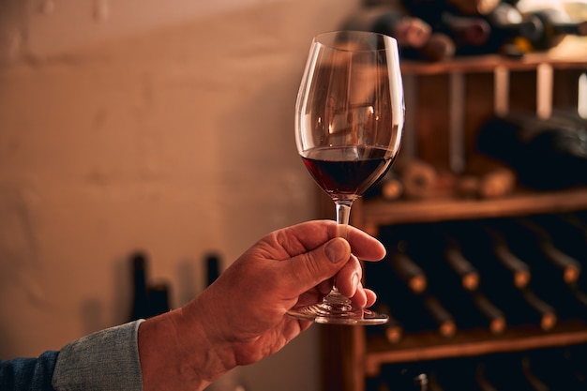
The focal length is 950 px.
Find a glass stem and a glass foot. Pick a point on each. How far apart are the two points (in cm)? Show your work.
Glass stem: at (341, 232), depth ≈ 74.5 cm
Glass foot: at (338, 312), depth ≈ 73.3 cm
Offset across the image ≈ 6.2 cm
Depth offset = 74.5 - 73.3 = 1.2 cm
Straight-line distance = sqrt(offset across the image^2 + depth offset^2) = sqrt(6.2^2 + 1.2^2) = 6.3 cm
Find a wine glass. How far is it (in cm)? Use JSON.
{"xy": [347, 135], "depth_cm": 70.3}
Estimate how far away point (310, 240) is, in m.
0.794
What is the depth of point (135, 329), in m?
0.779
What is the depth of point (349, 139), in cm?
70.4
